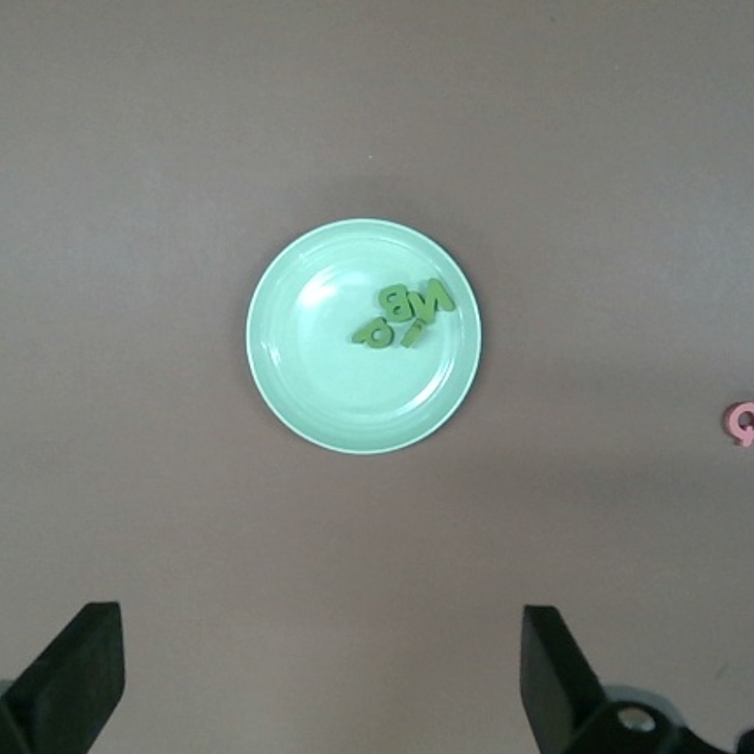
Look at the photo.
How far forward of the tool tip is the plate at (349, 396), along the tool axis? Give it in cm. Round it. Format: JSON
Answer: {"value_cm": 44}
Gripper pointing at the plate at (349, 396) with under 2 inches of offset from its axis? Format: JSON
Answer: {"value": true}
